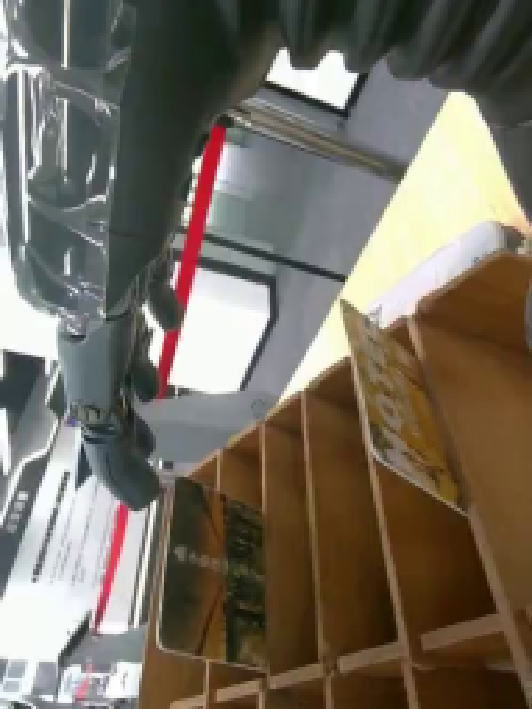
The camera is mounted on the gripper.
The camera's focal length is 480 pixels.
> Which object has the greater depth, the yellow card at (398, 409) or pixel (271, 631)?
pixel (271, 631)
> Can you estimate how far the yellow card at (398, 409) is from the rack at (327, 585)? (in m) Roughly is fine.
0.06
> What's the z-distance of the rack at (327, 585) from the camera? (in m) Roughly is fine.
0.14
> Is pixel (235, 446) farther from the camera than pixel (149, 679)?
Yes.
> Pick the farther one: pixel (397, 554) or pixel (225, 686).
pixel (225, 686)
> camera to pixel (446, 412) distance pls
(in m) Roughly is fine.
0.14
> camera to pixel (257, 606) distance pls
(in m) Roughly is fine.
0.15
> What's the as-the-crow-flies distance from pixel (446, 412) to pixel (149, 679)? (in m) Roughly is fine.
0.14
